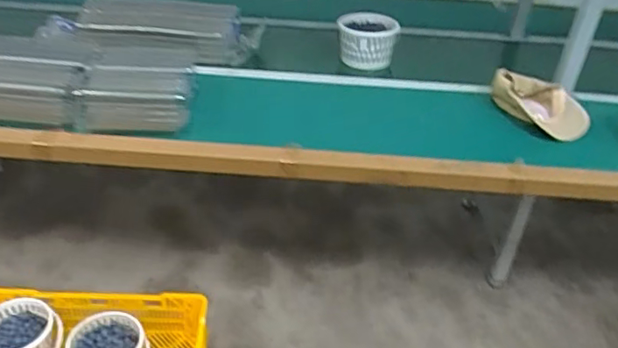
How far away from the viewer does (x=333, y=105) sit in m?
1.56

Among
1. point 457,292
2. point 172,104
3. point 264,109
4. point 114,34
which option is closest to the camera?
point 172,104

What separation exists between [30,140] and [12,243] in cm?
101.8

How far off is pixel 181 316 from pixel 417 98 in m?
0.89

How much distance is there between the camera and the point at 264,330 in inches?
68.26

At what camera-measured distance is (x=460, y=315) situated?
1.88 metres

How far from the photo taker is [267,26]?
1836 millimetres

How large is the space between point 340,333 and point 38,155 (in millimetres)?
1037

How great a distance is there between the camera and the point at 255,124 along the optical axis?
64.33 inches

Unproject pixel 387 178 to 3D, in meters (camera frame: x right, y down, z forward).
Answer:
(0.173, 0.009, 1.210)

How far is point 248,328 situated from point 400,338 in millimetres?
507

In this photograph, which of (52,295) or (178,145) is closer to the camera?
(178,145)

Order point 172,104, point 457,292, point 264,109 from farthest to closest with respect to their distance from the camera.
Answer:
point 457,292
point 264,109
point 172,104

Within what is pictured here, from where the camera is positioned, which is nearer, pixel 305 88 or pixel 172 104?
pixel 172 104

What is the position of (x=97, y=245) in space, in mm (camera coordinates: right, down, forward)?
(-780, 260, 2000)

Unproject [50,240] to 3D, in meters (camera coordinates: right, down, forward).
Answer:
(-0.972, 0.249, 2.032)

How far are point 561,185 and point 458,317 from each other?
795 mm

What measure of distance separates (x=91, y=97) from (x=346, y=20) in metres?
0.80

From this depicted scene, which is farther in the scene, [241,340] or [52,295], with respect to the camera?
[241,340]

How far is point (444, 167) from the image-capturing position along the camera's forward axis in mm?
1193

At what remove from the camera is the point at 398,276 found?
1.97 meters

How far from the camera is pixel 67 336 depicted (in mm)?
1411

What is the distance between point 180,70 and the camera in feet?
4.14
